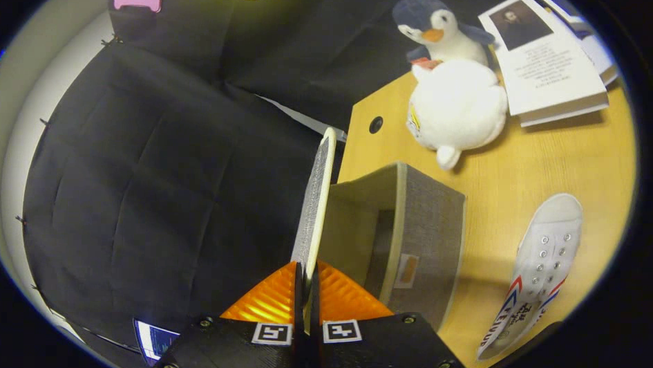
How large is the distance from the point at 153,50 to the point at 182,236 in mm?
1104

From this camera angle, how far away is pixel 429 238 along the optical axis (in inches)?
8.89

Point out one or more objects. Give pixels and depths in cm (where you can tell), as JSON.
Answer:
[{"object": "open woven storage box", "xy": [431, 238], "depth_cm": 22.9}, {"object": "flat grey fabric lid", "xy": [315, 204]}]

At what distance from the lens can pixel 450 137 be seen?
0.295 meters

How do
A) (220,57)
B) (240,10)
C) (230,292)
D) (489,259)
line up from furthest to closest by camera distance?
1. (230,292)
2. (220,57)
3. (240,10)
4. (489,259)

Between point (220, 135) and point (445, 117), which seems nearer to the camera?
point (445, 117)

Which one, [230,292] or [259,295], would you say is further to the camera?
[230,292]

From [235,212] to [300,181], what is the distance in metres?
0.336

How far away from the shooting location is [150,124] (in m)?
0.768

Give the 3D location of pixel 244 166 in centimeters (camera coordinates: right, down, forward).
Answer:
(-36.1, -8.7, 94.9)

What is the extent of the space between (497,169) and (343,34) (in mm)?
560

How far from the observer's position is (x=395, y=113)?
1.856 ft

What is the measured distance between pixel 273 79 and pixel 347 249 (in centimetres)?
80.7

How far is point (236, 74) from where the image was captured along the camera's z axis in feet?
2.778

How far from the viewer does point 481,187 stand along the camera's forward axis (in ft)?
0.960

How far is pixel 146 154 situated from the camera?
752 millimetres

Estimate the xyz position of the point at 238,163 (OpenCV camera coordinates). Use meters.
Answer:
(-0.387, -0.100, 0.938)

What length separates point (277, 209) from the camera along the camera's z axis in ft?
3.245
